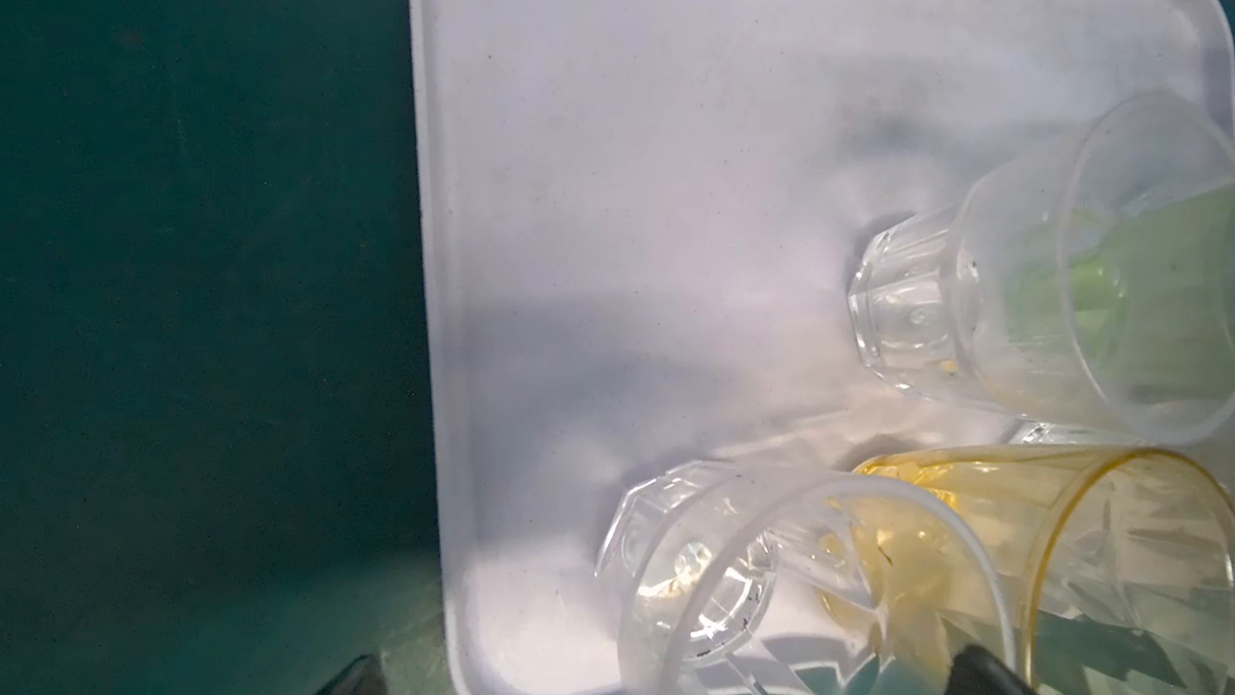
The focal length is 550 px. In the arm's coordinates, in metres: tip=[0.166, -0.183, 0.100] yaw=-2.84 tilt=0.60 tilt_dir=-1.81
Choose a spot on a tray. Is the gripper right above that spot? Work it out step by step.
Tray: pixel (735, 54)
Spot straight below the gripper: (569, 536)
Error right in the image ≈ 0.059 m
Error up in the image ≈ 0.156 m
Image right, in the arm's axes = (cos(yaw), sin(yaw)) = (cos(-2.84), sin(-2.84)) = (-0.955, -0.297)
Image up, in the arm's axes = (-sin(yaw), cos(yaw)) = (0.297, -0.955)
Move = error right × image right + error up × image up = 0.059 × (-0.955, -0.297) + 0.156 × (0.297, -0.955) = (-0.010, -0.167) m
Goal = tip + move = (0.166, -0.183) + (-0.010, -0.167) = (0.156, -0.350) m
Length of the move = √((-0.010)² + (-0.167)²) = 0.167 m
Lined up (within 0.02 m)? 0.167 ≥ 0.02, so no
